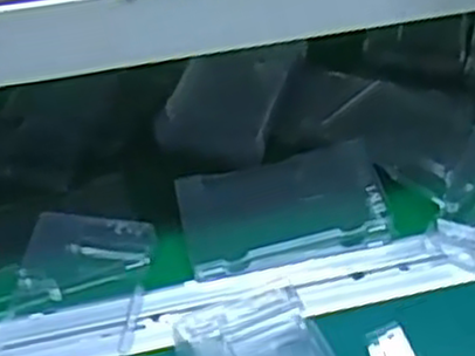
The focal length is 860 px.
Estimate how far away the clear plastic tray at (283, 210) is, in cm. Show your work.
Edge pixels: (183, 233), (382, 188)
True span ≈ 13.1 cm
Apparent span = sqrt((382 - 183)^2 + (233 - 188)^2) = 204 px
Depth = focal length * true span / apparent span = 860 * 13.1 / 204 = 55.2 cm
